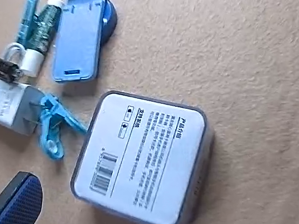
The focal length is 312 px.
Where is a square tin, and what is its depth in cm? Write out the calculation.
Pixel: (140, 156)
Edge pixels: (125, 218), (162, 100)
Size in pixels = sqrt((162 - 125)**2 + (218 - 100)**2) = 124 px
Actual size ~ 6.8 cm
Depth = focal length * actual size / size in pixels = 312 * 6.8 / 124 = 17.1 cm
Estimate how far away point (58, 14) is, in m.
0.252
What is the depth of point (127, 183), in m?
0.163
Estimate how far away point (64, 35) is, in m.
0.226
